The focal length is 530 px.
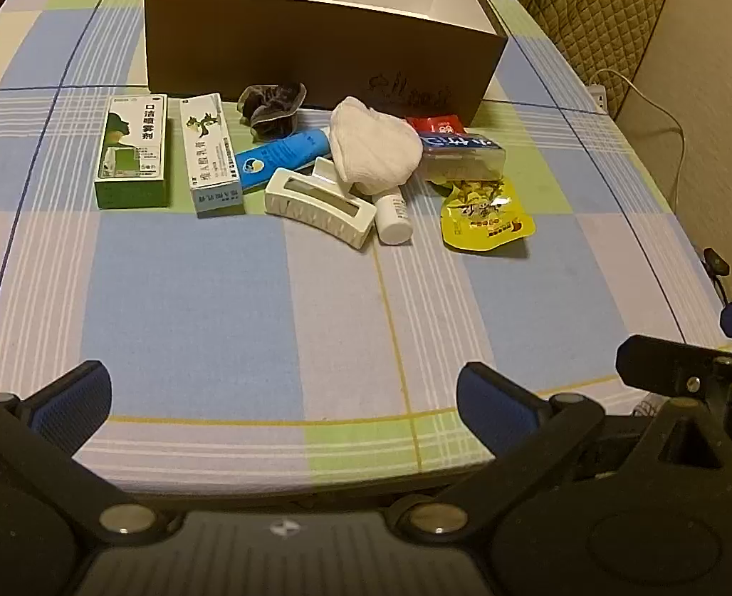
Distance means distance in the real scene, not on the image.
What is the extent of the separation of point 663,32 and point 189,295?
3.896 ft

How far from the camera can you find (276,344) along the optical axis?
0.360 m

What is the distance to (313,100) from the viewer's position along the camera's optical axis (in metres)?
0.501

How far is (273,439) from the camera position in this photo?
12.78 inches

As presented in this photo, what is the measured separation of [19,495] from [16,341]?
12.40 inches

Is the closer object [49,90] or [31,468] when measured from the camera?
[31,468]

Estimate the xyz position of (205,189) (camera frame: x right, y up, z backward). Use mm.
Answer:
(-119, 80, -378)

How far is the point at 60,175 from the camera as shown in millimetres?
391

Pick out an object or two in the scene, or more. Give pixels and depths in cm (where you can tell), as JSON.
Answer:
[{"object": "blue tube", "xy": [281, 156], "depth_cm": 44.2}, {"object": "green carton", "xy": [133, 152], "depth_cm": 38.2}, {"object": "yellow snack pouch", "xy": [484, 217], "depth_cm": 45.7}, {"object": "open brown box", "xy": [320, 49], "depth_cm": 44.9}, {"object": "small white bottle", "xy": [391, 217], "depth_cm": 41.4}, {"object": "clear case", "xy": [463, 156]}]

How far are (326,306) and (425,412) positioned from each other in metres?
0.105

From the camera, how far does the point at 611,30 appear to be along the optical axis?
0.975 meters

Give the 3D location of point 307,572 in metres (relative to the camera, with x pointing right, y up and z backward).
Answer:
(-0.006, -0.031, -0.055)

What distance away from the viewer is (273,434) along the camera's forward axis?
32.6 centimetres

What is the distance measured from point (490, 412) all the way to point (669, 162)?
3.882 feet

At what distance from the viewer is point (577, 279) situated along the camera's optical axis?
0.459 metres

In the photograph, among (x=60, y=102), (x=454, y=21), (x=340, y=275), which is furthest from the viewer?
(x=454, y=21)

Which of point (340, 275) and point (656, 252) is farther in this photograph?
point (656, 252)

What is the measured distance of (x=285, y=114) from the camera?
442mm
